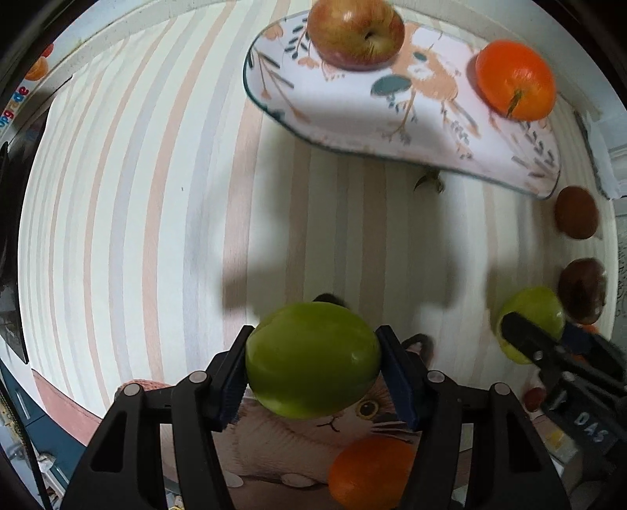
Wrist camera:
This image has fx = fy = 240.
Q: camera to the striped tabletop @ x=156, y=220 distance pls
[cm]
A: 13.0cm
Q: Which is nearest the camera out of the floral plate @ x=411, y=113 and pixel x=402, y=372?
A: pixel x=402, y=372
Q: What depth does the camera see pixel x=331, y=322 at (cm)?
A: 8.7cm
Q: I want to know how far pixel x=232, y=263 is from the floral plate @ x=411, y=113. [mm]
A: 150mm
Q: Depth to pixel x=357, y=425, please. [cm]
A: 13.4cm
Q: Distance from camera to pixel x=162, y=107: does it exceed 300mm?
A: no
